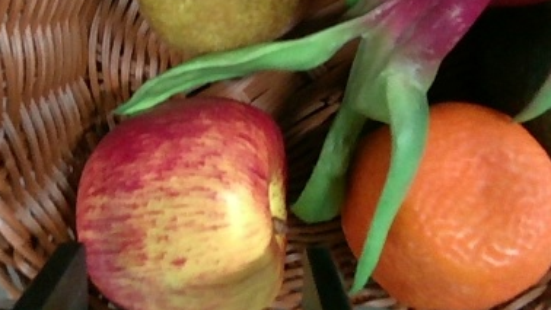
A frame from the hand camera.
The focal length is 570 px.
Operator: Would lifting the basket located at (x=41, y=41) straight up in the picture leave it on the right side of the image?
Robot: no
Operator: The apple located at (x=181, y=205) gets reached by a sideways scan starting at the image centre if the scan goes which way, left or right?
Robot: left
